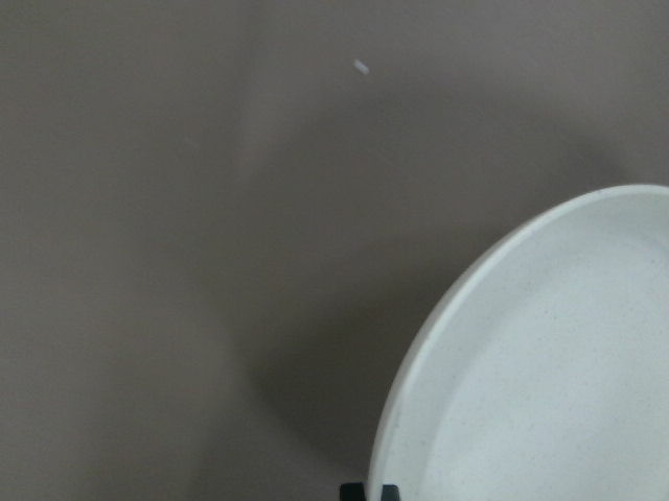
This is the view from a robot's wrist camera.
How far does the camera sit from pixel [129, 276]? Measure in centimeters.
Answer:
That's 19.7 centimeters.
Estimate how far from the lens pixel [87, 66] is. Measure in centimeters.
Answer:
Pixel [87, 66] sits about 18.1 centimeters away.
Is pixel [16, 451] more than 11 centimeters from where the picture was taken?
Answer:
yes
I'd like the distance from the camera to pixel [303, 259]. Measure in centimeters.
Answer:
The depth is 20.8 centimeters.
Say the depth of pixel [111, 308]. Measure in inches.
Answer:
Its depth is about 7.8 inches.
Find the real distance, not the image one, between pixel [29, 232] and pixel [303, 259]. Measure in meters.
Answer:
I'd say 0.107 meters.
